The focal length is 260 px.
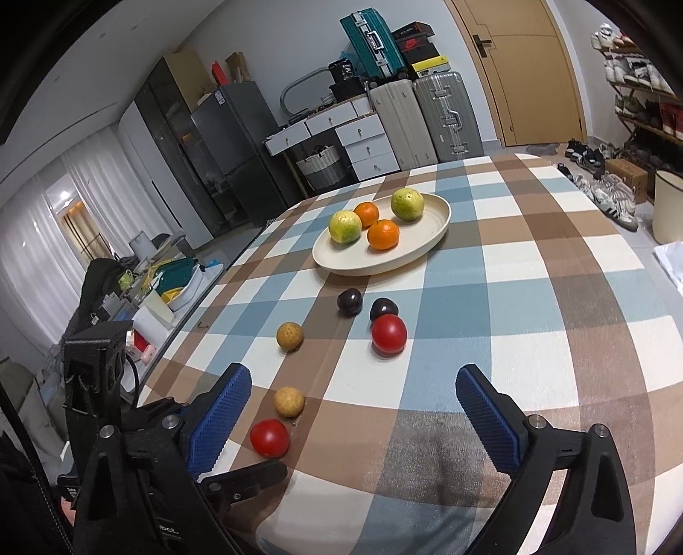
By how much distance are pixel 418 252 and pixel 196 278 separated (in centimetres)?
86.3

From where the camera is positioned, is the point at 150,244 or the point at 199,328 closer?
the point at 199,328

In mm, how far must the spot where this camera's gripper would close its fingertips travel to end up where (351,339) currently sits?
117

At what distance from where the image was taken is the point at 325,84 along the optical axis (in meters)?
1.72

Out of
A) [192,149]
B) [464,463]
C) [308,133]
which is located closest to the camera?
[464,463]

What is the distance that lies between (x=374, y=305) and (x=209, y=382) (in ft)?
0.73

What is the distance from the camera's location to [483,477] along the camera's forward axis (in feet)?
0.37

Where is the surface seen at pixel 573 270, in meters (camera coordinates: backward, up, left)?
(-0.188, 0.025, -0.213)

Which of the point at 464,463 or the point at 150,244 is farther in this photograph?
the point at 150,244

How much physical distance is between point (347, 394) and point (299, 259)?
27.8 cm

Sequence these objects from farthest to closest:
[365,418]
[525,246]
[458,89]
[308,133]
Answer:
[308,133] > [458,89] > [525,246] > [365,418]

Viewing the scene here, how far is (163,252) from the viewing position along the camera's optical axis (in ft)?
3.97

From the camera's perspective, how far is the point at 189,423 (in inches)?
2.54

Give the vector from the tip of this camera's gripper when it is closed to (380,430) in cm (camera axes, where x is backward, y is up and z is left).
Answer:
(-3.7, -5.8, -1.8)

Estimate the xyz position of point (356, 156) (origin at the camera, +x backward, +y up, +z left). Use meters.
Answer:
(-1.794, 1.058, -0.017)

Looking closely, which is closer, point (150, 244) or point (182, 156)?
point (150, 244)

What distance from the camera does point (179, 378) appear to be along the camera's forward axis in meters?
0.31

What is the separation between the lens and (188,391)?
28.1 centimetres

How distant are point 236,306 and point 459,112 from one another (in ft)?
5.78

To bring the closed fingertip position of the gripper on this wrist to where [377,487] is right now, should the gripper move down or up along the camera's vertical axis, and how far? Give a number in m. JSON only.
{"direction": "down", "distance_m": 0.086}

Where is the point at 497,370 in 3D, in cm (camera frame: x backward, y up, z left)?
(-16.3, -5.3, -10.3)

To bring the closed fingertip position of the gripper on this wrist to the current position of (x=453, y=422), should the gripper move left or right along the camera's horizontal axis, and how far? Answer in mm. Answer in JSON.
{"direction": "right", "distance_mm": 65}

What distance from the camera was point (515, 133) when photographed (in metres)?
1.62

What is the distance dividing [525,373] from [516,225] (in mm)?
204

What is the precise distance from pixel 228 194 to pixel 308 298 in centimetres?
270.7

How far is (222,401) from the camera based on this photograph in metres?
0.08

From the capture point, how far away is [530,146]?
159.2 centimetres
